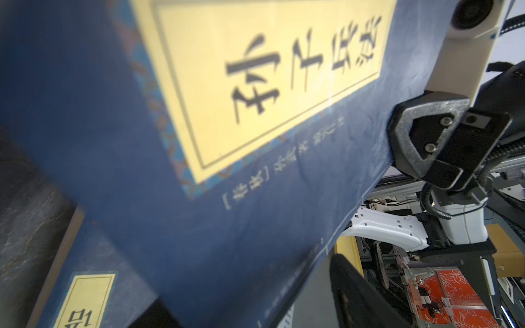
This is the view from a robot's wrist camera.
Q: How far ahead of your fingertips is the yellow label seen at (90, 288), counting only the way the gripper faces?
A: Approx. 3.4 centimetres
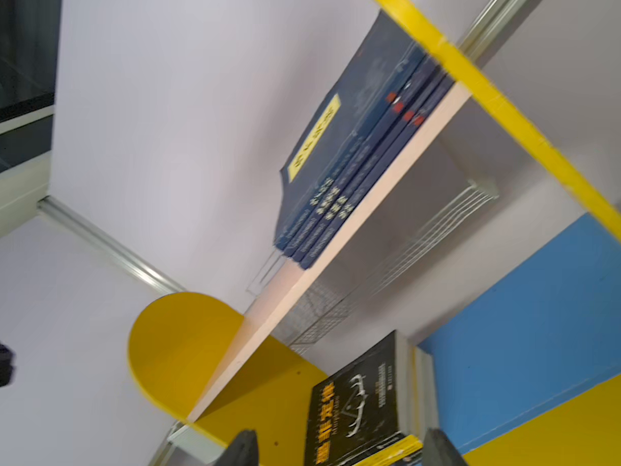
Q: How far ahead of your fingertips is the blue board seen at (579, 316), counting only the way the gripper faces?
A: Approx. 23.2 centimetres
